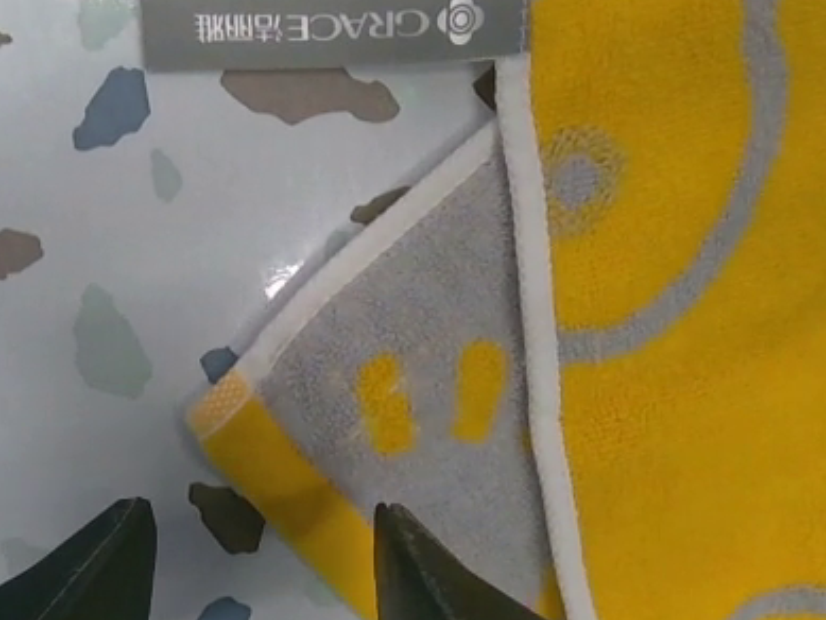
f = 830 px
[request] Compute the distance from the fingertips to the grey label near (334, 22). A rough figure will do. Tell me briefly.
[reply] Distance is 9 cm.
